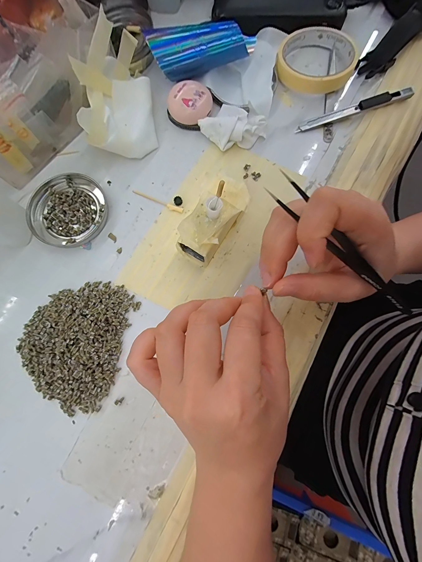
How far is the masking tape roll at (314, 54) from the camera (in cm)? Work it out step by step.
Endpoints: (276, 61), (357, 61)
Real size ≈ 9.3 cm
Apparent size = 357 − 276 = 81 px
Focal length ≈ 240 px
Depth = focal length × real size / apparent size = 240 × 9.3 / 81 = 27.6 cm
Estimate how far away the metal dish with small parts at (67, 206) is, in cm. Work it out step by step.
Endpoints: (25, 210), (108, 210)
Real size ≈ 8.5 cm
Apparent size = 108 − 25 = 83 px
Depth = focal length × real size / apparent size = 240 × 8.5 / 83 = 24.6 cm
